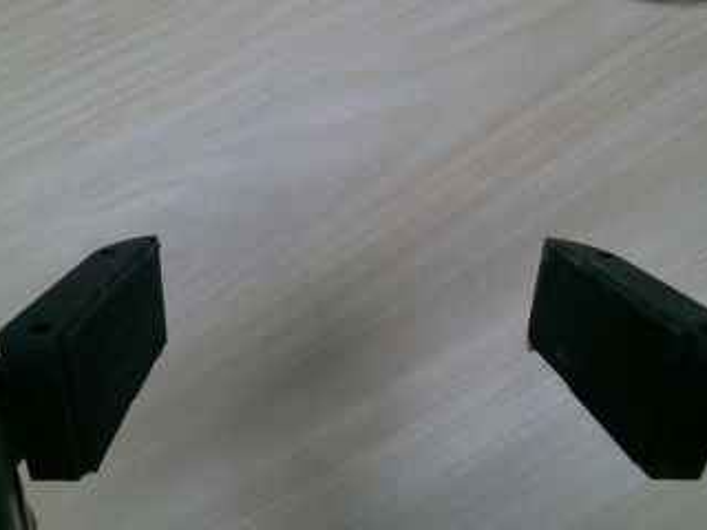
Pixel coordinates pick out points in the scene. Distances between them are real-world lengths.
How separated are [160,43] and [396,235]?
3.92 inches

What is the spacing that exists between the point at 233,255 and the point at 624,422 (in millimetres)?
107

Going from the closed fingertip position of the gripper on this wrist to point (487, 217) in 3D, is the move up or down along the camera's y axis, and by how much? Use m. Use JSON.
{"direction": "up", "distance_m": 0.021}

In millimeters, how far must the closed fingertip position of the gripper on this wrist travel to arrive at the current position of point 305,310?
37

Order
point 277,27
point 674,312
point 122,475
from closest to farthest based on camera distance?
point 674,312 < point 122,475 < point 277,27

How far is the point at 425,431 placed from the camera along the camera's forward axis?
14.4cm

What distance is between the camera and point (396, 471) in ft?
0.46

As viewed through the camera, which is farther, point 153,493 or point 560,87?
point 560,87

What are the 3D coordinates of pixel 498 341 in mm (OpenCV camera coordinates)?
(44, 23, 150)

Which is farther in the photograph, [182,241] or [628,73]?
[628,73]

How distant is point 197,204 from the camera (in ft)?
0.48

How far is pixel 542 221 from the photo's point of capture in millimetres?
156

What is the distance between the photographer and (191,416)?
0.451 feet

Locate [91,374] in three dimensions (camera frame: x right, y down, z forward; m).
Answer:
(-0.040, 0.017, 0.070)

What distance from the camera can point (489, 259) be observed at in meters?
0.15

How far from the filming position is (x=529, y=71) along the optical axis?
0.16 m

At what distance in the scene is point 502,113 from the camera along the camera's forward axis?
160 mm

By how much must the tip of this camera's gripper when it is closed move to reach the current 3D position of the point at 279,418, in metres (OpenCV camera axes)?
(-0.024, 0.039, 0.027)

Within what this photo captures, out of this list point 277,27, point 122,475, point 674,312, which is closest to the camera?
point 674,312

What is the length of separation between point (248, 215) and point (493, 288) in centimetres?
7.9

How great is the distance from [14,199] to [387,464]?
140 mm

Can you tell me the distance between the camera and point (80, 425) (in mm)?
68

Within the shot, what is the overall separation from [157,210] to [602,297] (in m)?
0.12

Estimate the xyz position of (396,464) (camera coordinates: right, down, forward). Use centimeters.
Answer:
(1.2, 5.9, 14.2)

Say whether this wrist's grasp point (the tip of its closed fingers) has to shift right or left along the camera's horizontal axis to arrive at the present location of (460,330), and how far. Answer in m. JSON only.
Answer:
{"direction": "right", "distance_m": 0.031}

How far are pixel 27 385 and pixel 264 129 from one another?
4.23 inches

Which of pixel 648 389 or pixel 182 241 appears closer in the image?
pixel 648 389
